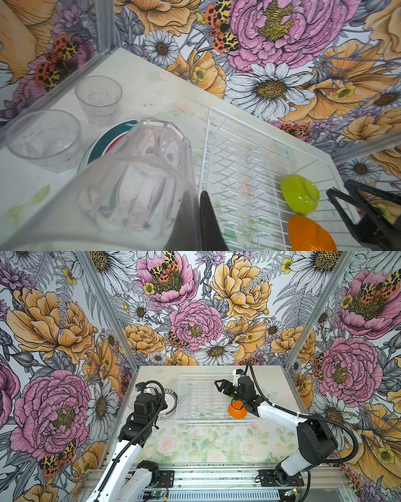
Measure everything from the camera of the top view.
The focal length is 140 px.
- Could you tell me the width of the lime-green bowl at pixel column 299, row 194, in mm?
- Maybe 98 mm.
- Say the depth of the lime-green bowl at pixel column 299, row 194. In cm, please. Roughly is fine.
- About 40 cm.
